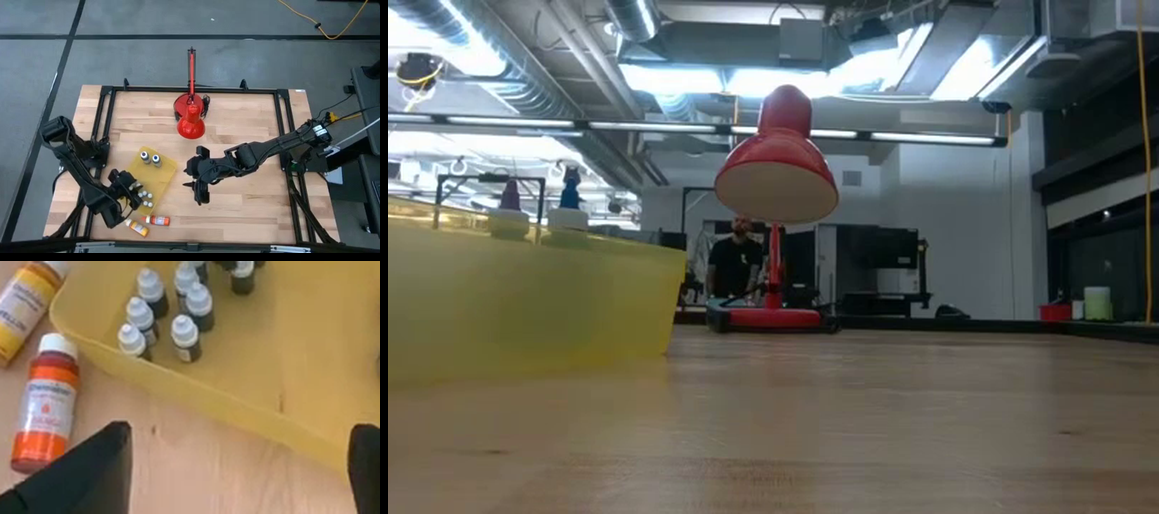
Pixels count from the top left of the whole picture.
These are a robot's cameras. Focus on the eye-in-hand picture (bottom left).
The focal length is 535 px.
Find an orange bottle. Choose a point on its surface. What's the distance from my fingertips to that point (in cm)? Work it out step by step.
Where the fingertips would meet: pixel (246, 457), depth ≈ 10.9 cm
Orange bottle: pixel (46, 409), depth ≈ 34.5 cm
Ahead = object depth - fingertip depth = 34.5 - 10.9 = 23.6 cm
Right of the fingertips ≈ -10.6 cm
Down from the fingertips ≈ 1.0 cm
Total distance = √(ahead² + right² + down²) = √(23.6² + (-10.6)² + 1.0²) = 25.9 cm
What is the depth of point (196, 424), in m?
0.365
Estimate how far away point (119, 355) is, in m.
0.328
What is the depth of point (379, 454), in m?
0.093
